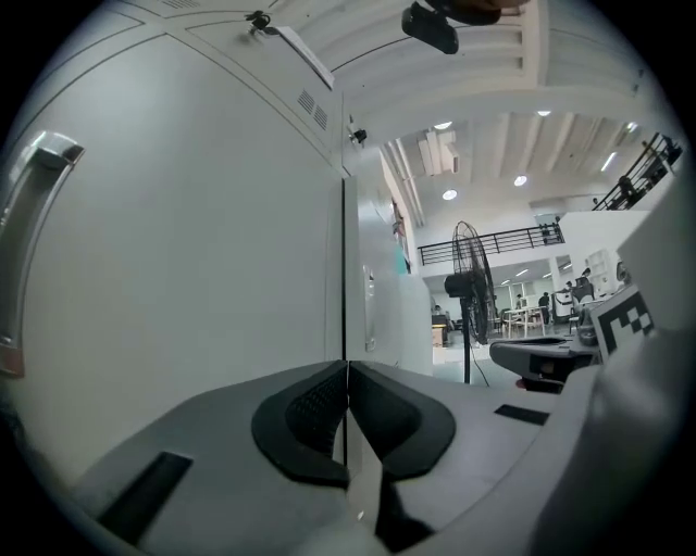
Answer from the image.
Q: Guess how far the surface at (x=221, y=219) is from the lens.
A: 84 millimeters
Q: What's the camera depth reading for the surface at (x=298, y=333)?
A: 129 millimeters
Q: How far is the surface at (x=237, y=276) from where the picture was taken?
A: 92 millimeters
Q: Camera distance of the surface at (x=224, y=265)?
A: 85 millimeters
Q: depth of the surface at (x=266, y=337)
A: 104 millimeters
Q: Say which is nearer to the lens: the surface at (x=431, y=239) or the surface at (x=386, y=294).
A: the surface at (x=386, y=294)
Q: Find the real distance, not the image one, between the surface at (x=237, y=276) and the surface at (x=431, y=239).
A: 6583 millimeters
